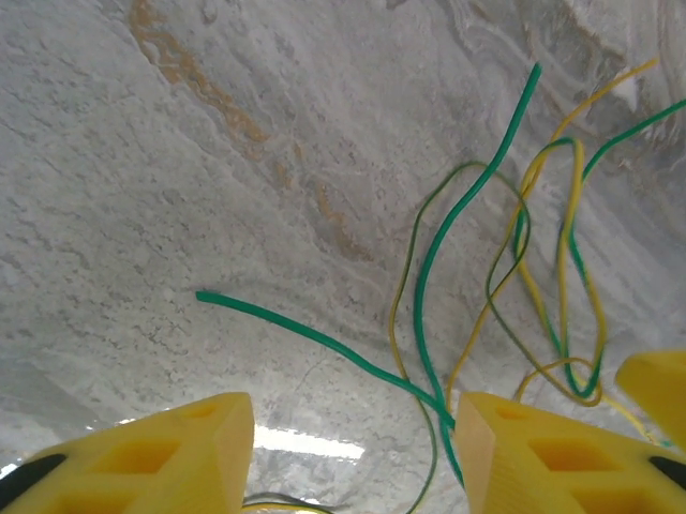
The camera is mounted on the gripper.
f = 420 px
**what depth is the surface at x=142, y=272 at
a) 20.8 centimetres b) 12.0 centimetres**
b)

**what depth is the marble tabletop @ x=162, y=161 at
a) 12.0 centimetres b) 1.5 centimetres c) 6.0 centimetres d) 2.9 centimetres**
a)

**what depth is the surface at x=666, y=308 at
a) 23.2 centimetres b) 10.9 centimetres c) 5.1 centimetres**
a)

